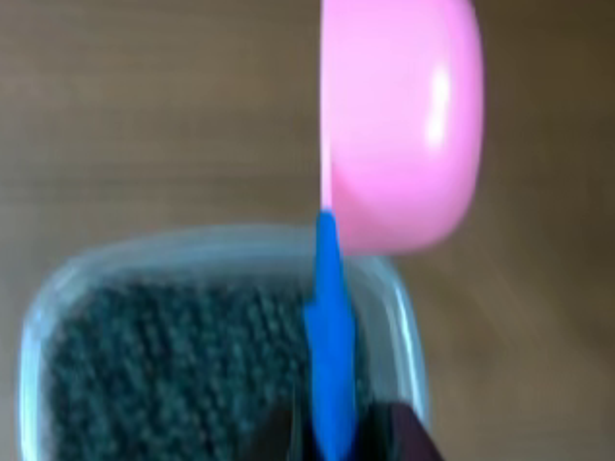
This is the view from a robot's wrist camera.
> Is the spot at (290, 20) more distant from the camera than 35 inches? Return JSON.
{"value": false}
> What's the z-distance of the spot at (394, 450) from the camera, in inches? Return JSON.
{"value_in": 3}
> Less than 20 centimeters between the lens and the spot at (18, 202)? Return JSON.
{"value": false}
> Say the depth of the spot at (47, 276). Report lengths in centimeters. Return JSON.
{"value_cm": 34}
